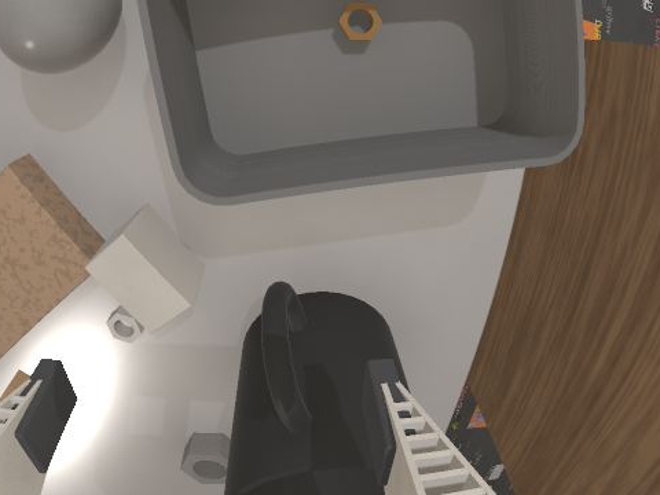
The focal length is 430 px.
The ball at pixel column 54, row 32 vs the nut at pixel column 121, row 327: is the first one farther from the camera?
No.
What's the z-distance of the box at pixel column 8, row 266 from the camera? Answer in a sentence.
The box at pixel column 8, row 266 sits about 7.2 in away.
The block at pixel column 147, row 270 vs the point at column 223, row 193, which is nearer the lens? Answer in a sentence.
The point at column 223, row 193 is nearer the lens.
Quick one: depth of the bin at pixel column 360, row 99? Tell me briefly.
7.3 in, roughly.
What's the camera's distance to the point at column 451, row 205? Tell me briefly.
Close to 8.5 in.
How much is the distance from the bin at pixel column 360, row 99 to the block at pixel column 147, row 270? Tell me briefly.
Roughly 4.8 in in a straight line.
